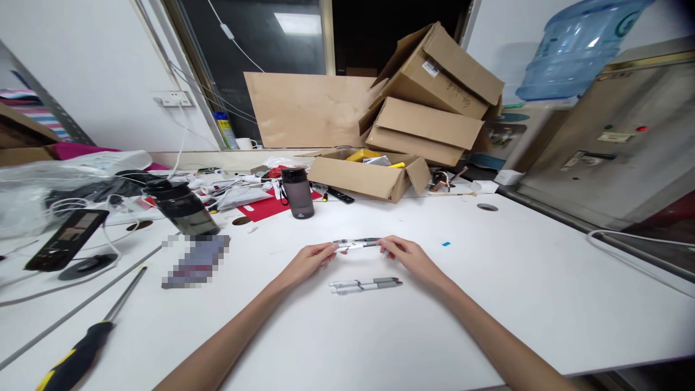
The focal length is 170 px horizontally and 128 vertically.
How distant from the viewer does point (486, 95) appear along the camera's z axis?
0.723 meters

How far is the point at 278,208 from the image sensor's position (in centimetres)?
64.9

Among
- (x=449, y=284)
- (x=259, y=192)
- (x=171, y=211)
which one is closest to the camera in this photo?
(x=449, y=284)

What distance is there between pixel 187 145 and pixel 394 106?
3.799ft

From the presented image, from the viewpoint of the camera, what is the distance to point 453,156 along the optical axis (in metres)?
0.791

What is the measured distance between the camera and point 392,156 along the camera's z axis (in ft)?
2.828

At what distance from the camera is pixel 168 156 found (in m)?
1.082

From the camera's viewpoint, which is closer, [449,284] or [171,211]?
[449,284]

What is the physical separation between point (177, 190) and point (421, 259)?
58.1 centimetres

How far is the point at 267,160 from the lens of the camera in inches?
39.39

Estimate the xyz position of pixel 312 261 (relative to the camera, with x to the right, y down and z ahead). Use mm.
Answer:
(-84, 176, 334)

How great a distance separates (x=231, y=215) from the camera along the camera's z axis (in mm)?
612

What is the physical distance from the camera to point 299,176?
1.596ft

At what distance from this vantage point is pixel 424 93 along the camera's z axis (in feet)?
2.273

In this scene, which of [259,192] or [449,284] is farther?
[259,192]

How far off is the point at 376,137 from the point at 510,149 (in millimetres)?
739

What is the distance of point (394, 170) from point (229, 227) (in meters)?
0.597

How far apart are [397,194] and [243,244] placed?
542 millimetres

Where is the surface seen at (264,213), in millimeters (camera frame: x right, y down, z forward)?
(-329, 97, 617)

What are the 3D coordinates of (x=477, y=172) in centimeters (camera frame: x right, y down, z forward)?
(75.8, -17.4, 105.3)

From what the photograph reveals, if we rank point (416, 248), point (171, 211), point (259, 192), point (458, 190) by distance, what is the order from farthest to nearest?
point (458, 190), point (259, 192), point (171, 211), point (416, 248)

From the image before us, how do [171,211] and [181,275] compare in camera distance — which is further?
[171,211]

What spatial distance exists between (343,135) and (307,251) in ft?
3.281
